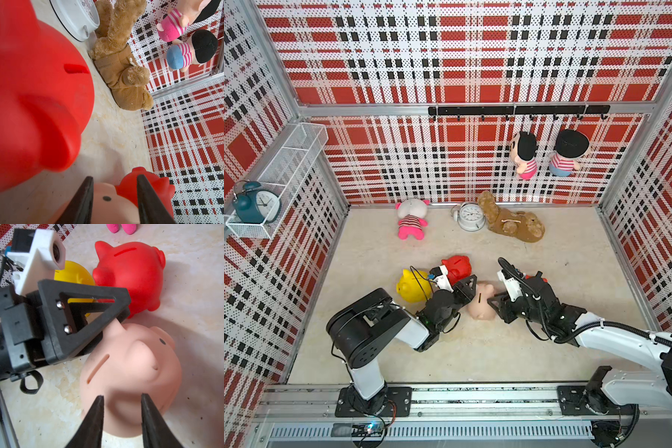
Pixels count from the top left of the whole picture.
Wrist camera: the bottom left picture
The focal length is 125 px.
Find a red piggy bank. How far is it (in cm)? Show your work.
Pixel: (130, 274)
Endpoints: (92, 276), (163, 282)
Size in pixels = √((163 − 92)² + (282 − 276)²) = 71 px
True size ≈ 10.4 cm
Distance from the camera = focal length × true size ÷ size in pixels = 125 × 10.4 ÷ 71 = 18.3 cm
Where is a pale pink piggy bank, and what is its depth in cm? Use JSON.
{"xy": [130, 379], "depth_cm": 10.6}
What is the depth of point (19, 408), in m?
0.265
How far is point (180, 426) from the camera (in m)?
0.160
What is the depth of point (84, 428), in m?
0.066
